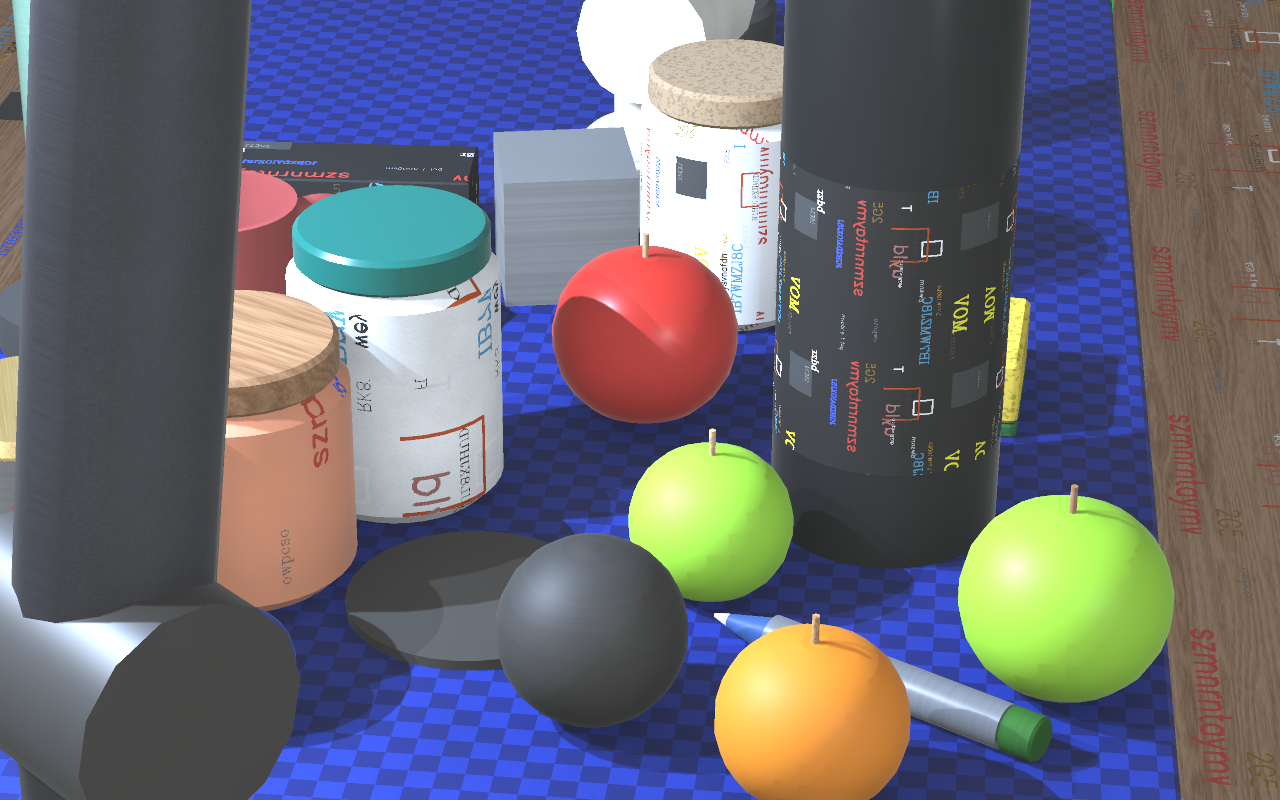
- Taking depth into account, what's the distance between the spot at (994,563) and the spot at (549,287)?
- 14.3 in.
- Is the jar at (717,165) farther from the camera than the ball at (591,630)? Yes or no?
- Yes.
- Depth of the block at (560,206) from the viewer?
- 52.1 in.
